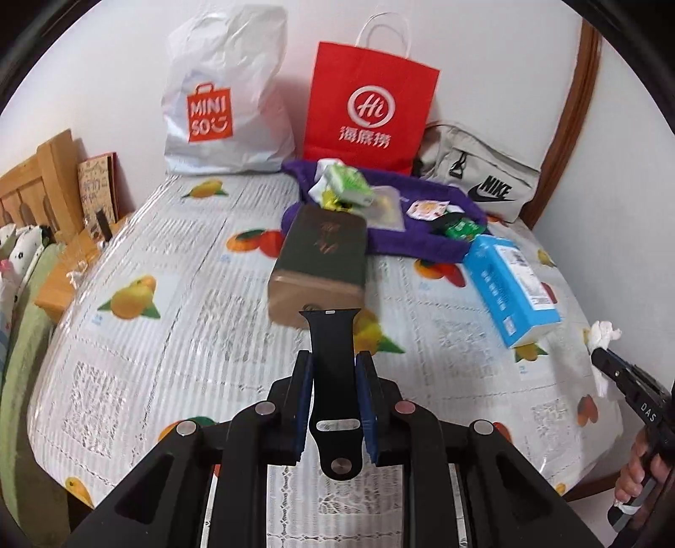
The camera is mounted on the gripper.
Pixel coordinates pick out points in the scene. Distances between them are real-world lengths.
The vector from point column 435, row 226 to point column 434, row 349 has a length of 19.7 cm.
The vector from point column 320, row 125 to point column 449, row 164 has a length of 28.5 cm.
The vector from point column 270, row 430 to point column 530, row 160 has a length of 90.9 cm.
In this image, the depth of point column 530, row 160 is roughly 54.8 cm.
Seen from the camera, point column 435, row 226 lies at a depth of 36.1 cm.
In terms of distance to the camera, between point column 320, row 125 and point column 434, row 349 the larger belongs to point column 320, row 125.
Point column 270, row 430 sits 7.1 cm from the camera.
